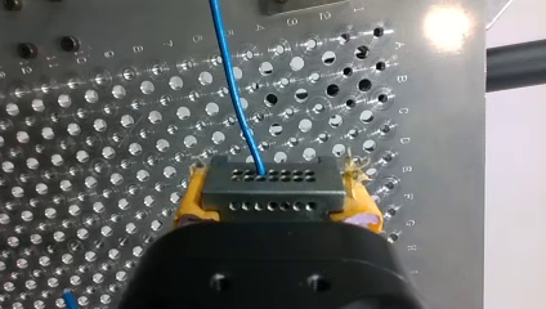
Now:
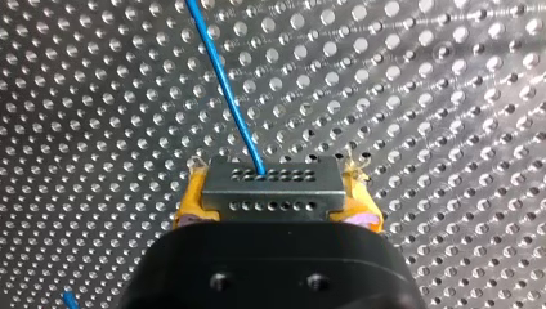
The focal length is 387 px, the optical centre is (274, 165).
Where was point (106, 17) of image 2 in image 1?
out of view
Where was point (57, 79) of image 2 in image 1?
out of view
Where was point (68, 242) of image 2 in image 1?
out of view
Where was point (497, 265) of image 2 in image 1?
out of view
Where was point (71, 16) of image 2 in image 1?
out of view
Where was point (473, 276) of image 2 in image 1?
out of view
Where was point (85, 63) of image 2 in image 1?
out of view
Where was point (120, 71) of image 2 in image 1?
out of view
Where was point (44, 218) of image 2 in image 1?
out of view
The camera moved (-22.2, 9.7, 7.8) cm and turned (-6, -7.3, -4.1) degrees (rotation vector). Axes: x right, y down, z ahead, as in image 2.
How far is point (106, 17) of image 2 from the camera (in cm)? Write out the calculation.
Match in image 1: out of view, so can't triangulate
Depth by eye ≈ 29.3 cm
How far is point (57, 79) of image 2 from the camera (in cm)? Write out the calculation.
Match in image 1: out of view, so can't triangulate
Depth by eye ≈ 32.5 cm
